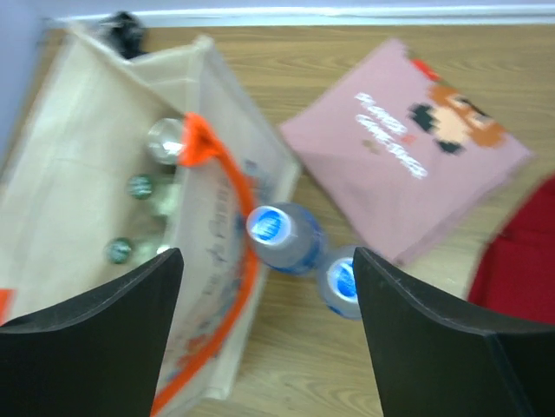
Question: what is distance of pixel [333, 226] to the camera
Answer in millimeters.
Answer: 456 millimeters

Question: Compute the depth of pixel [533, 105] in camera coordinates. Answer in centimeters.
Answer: 42.4 centimeters

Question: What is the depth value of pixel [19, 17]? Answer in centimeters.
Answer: 68.7 centimeters

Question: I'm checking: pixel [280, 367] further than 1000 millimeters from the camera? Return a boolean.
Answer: false

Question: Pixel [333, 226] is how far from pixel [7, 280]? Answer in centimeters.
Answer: 35.0 centimeters

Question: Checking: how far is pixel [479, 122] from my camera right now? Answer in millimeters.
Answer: 417 millimeters

